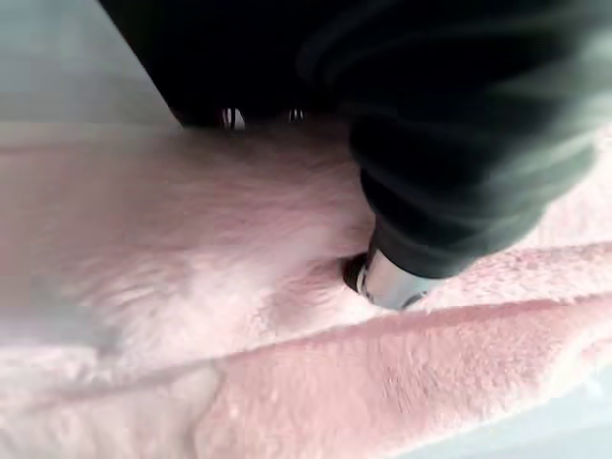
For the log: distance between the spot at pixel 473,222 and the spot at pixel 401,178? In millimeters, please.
19
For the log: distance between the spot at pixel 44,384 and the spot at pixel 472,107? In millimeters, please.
195
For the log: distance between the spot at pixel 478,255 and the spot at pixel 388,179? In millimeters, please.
35
